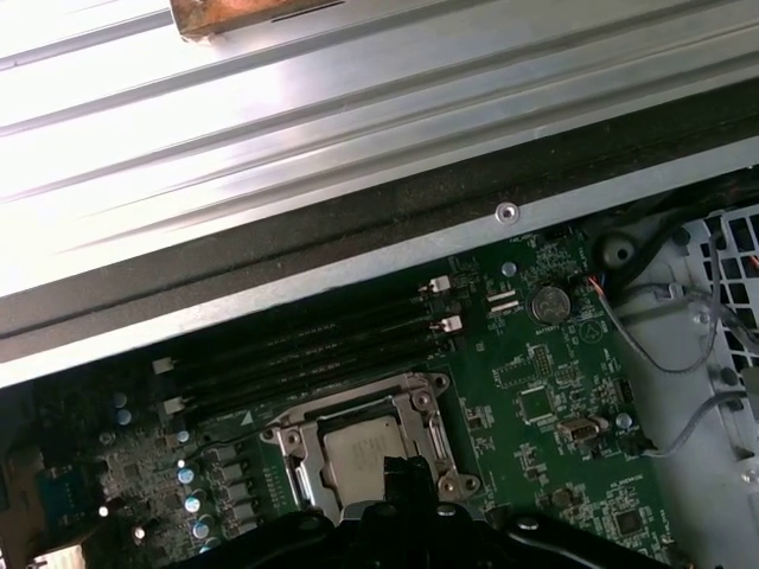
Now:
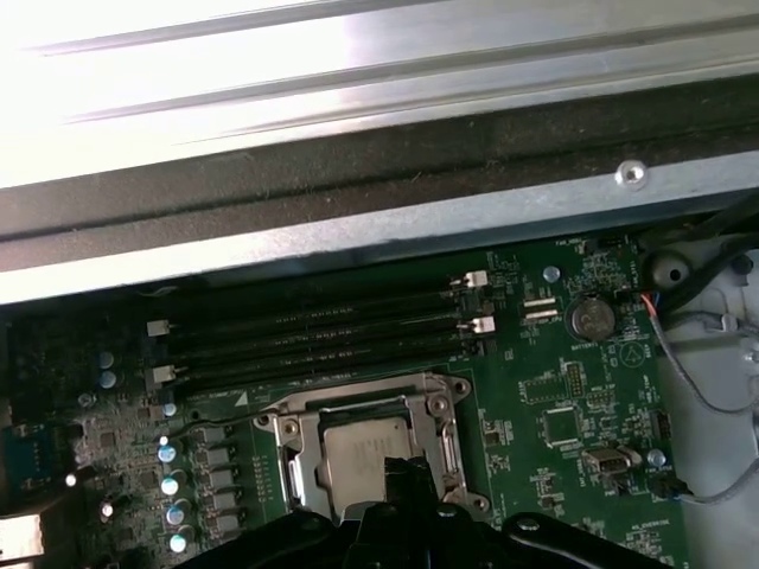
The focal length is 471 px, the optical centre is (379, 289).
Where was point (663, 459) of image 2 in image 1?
[630, 421]
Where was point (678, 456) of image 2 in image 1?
[643, 416]
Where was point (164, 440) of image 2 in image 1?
[181, 463]
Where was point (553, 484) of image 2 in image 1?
[535, 456]
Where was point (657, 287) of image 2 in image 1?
[606, 268]
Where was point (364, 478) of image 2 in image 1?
[365, 472]
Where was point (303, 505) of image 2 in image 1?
[313, 505]
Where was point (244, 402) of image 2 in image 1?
[249, 420]
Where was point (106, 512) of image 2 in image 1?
[138, 535]
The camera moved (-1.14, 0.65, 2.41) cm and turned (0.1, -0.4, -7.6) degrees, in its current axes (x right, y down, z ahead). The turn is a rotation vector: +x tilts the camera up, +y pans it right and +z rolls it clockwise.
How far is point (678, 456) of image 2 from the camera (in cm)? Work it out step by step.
In image 1: (643, 416)
Lens distortion: small
Corrected for the turn = (643, 416) rotated by (-0.1, 0.4, 7.6) degrees = (628, 452)
Disparity in x = 628 - 678 = -50 px
Pixels from centre = 628 - 379 = 249 px
Depth = (focal length * move right - pixels from centre * move ahead) / disparity = (471 * (-1.14) - 249 * 2.41) / (-50) = (-536.94 - 600.09) / (-50) = -1137.03 / (-50) = 22.7 cm
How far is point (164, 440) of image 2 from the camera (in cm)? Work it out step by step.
In image 1: (181, 463)
Lens distortion: small
Corrected for the turn = (181, 463) rotated by (-0.1, 0.4, 7.6) degrees = (163, 436)
Disparity in y = 436 - 440 = -4 px, too small to triangulate
Depth: about 21.5 cm
